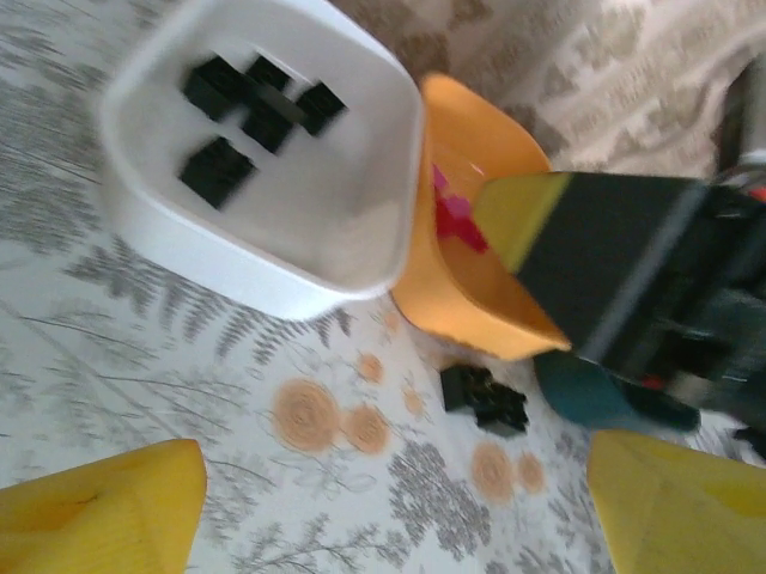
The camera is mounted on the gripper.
### Should the operator aim the camera further right or left to frame the small black plastic brick near (217, 170) in the middle?
A) right
B) left
B

### Which half, bottom or top, does the small black plastic brick near (217, 170) occupy after the frame is given a three-quarter turn clockwise?
A) top
B) bottom
B

